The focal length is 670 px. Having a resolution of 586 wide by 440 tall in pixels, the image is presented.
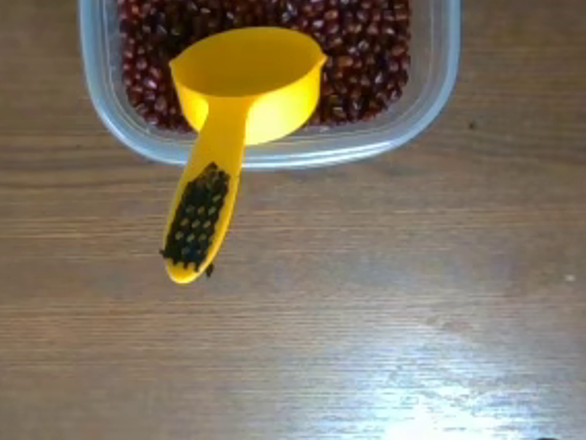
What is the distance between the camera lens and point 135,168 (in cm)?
35.6

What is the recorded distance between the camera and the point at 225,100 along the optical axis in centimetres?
26.3

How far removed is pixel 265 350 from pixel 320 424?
0.185 ft

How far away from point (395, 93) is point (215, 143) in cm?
11.4

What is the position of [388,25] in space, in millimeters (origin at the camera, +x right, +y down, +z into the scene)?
(44, -91, 321)

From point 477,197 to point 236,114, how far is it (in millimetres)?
180

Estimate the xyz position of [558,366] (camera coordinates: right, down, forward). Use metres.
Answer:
(0.152, 0.085, 0.411)

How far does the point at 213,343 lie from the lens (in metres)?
0.378

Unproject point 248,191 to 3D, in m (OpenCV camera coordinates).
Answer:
(-0.025, -0.016, 0.367)

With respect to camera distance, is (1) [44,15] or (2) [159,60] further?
(1) [44,15]

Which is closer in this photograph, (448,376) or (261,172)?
(261,172)

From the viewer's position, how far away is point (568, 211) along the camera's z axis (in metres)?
0.396

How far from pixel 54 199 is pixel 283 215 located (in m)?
0.126

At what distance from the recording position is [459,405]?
1.332 feet

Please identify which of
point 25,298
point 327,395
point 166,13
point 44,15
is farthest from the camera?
point 327,395

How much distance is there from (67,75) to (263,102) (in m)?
0.136

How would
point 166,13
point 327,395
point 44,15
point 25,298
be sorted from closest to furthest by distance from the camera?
point 166,13
point 44,15
point 25,298
point 327,395

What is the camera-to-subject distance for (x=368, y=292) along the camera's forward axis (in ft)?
1.268

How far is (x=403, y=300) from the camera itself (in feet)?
1.281

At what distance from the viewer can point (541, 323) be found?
405 millimetres

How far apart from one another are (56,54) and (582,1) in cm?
28.1

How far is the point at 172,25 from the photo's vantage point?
308 mm

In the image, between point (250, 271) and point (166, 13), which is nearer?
point (166, 13)
